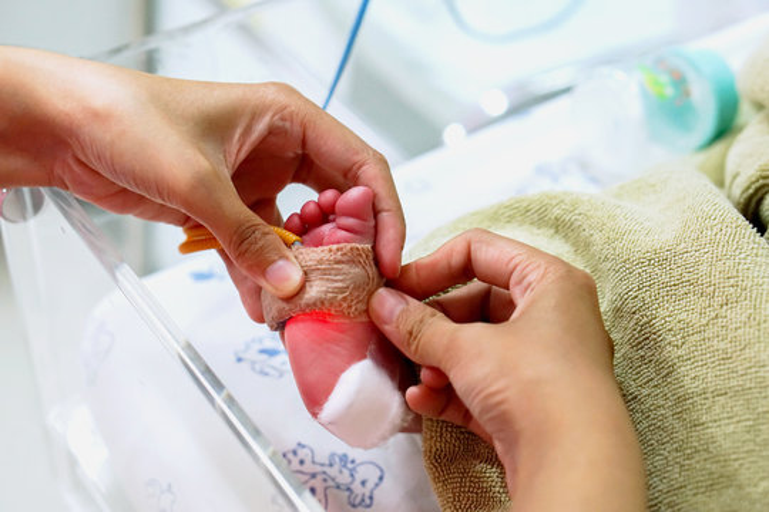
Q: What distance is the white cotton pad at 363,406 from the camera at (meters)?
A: About 0.345 m.
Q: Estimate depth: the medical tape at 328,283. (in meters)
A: About 0.347 m.
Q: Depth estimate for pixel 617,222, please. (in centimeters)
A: About 38.3 cm.
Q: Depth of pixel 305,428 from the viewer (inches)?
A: About 15.1 in.
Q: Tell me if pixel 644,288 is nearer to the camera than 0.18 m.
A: Nope.
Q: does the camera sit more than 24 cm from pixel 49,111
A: Yep.
